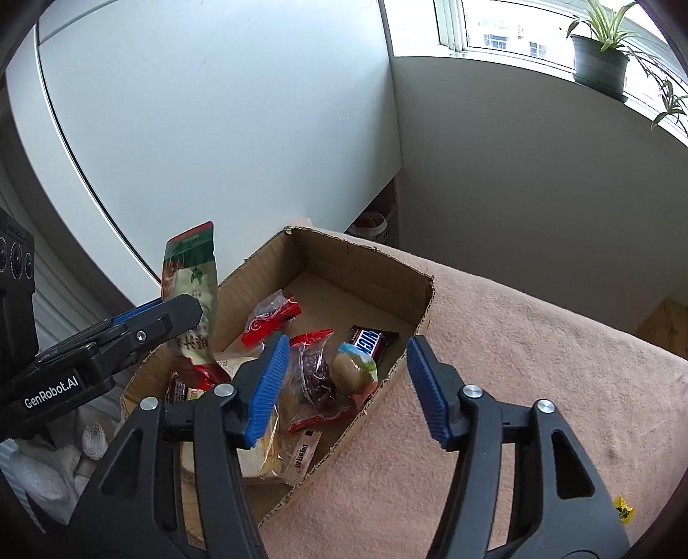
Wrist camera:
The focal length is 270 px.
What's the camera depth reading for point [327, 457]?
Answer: About 120 millimetres.
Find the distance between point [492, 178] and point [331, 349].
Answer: About 580 millimetres.
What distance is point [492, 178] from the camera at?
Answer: About 552 millimetres.
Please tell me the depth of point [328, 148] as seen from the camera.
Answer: About 424 millimetres.
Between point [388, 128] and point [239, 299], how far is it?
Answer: About 536 millimetres.
